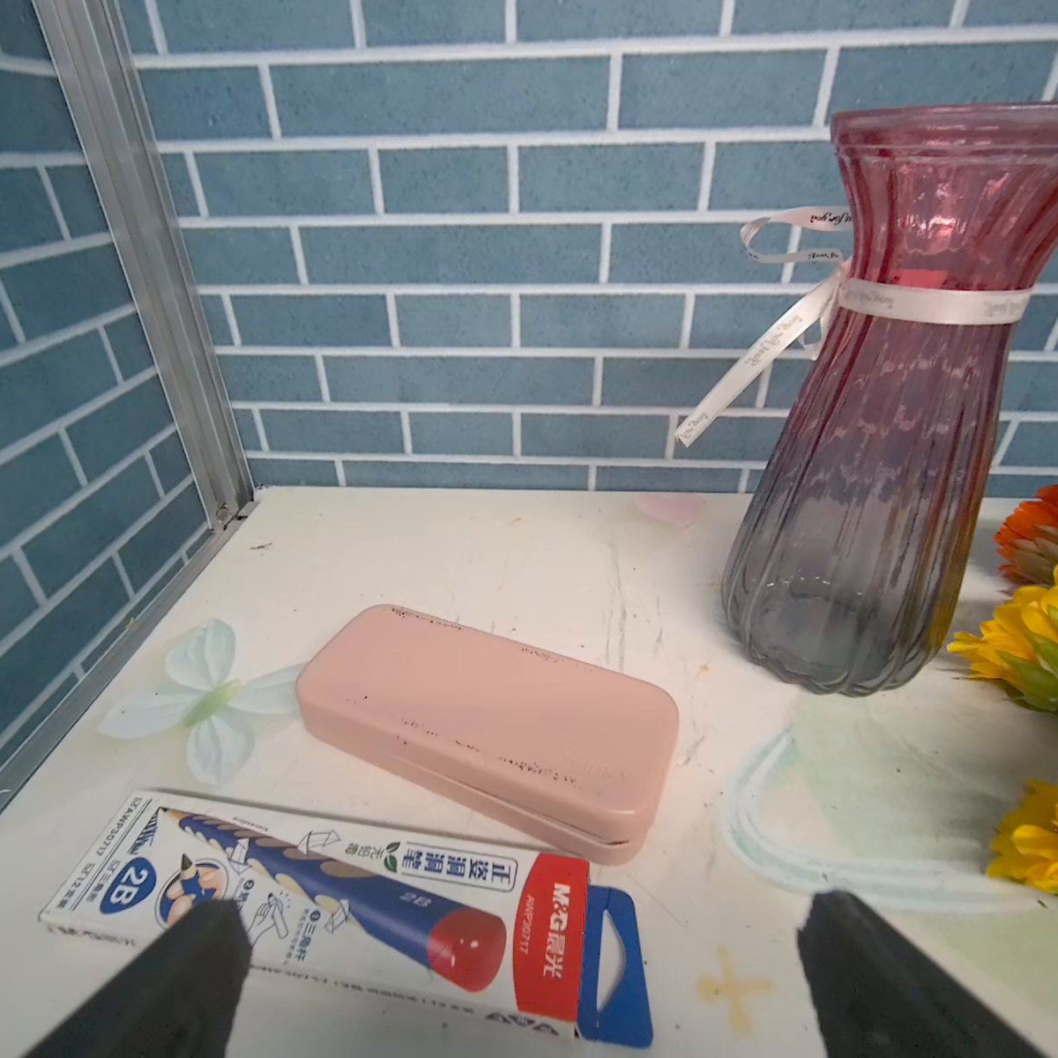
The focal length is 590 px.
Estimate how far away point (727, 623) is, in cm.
32.7
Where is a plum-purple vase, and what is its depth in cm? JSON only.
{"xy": [973, 185], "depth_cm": 17.7}
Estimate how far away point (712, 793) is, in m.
0.24
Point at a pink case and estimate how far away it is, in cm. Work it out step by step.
Position in the image: (538, 736)
Edge pixels: (306, 666), (662, 785)
Size in pixels = sqrt((662 - 306)**2 + (785 - 666)**2) = 375 px
Real size ~ 15.9 cm
Depth = focal length * real size / size in pixels = 590 * 15.9 / 375 = 25.0 cm
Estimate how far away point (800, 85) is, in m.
0.34
